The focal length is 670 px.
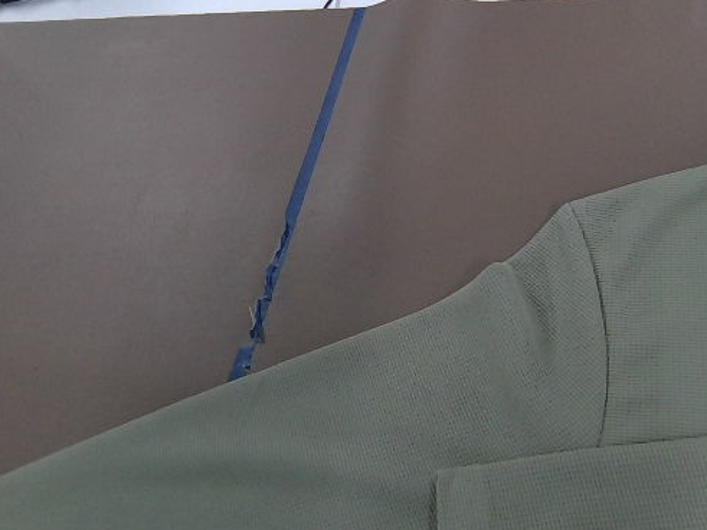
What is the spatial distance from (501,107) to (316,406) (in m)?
0.225

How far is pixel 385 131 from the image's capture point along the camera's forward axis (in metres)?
0.449

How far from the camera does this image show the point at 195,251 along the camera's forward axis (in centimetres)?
44.3

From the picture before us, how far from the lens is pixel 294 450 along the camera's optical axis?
35.8 cm

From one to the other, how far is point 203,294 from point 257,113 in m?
0.150

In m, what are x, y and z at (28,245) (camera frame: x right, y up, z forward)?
(-0.234, 0.014, 0.488)

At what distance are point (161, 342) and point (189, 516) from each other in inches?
4.22

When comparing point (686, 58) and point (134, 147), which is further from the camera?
point (134, 147)

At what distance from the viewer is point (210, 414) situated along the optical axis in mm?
381

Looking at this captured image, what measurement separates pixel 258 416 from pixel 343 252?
0.109 meters

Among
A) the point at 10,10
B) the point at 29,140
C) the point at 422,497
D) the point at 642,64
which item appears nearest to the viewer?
the point at 422,497

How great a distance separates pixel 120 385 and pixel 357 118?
0.232 meters

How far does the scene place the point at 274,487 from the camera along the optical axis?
1.154ft

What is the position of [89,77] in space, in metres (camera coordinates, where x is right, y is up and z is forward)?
(-0.224, 0.160, 0.567)

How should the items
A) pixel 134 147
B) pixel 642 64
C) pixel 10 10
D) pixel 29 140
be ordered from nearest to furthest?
pixel 642 64
pixel 134 147
pixel 29 140
pixel 10 10

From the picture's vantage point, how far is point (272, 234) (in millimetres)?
432

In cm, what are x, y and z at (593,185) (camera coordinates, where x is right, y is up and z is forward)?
(14.1, 4.7, 38.5)

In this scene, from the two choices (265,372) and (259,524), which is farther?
(265,372)

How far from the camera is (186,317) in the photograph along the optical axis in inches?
16.51

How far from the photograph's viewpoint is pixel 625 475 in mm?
307

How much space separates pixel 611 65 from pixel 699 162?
92 millimetres

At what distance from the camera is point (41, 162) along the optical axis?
0.530 m
